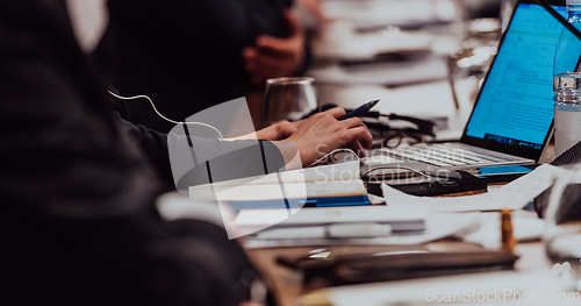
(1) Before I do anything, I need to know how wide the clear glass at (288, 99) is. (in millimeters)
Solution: 87 mm, roughly.
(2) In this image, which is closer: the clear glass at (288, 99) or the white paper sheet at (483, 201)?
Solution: The white paper sheet.
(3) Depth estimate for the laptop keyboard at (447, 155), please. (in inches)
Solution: Maybe 53.8 in.
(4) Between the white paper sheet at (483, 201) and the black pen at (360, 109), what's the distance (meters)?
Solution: approx 0.352 m
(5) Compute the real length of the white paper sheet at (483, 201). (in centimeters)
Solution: I'd say 24.5 cm.
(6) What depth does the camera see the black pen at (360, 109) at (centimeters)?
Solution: Estimated at 137.8 cm.
